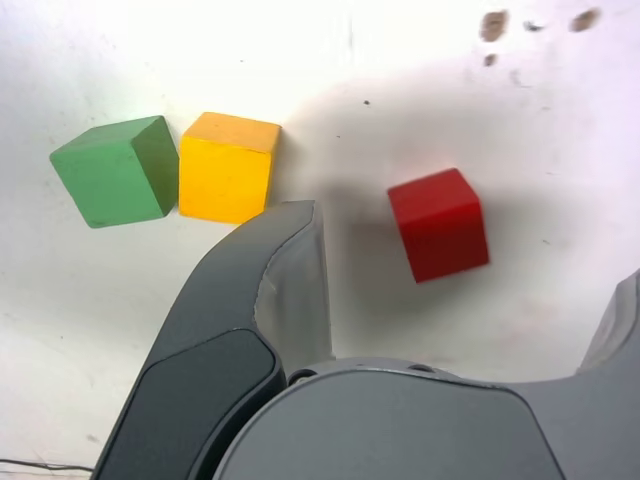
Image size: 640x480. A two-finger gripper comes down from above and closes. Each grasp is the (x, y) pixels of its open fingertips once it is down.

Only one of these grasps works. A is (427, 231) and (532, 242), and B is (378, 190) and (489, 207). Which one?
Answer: B

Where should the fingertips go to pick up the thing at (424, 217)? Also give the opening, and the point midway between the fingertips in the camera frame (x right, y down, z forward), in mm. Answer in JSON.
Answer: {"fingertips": [[378, 231], [489, 197]], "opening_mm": 62, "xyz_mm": [64, -14, 217]}

